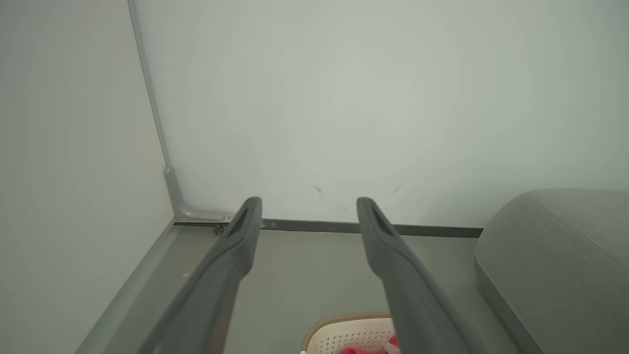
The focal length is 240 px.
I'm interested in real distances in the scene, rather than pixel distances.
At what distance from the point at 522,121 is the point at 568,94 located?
0.140 m

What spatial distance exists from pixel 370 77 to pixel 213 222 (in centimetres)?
72.0

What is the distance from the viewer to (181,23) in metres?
0.614

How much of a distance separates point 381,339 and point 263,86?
2.299 ft

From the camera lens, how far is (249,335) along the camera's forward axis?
0.571 metres

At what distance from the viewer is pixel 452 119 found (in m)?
0.715

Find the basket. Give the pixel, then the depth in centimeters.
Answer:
(344, 339), 47.9 centimeters

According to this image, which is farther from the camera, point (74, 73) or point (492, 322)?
point (492, 322)

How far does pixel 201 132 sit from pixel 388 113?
22.86 inches

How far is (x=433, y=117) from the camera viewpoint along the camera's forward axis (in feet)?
2.343

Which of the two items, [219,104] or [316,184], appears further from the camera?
[316,184]

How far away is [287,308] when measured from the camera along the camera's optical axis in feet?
2.100

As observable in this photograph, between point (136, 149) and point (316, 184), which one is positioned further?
point (316, 184)

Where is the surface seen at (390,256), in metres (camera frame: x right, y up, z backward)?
(0.023, -0.021, -0.073)

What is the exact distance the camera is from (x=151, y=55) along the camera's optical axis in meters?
0.649

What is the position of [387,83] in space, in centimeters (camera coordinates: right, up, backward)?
(20.9, 29.8, -67.3)

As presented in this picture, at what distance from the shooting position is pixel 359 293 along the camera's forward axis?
69.2 centimetres

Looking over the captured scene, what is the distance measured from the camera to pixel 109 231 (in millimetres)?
538
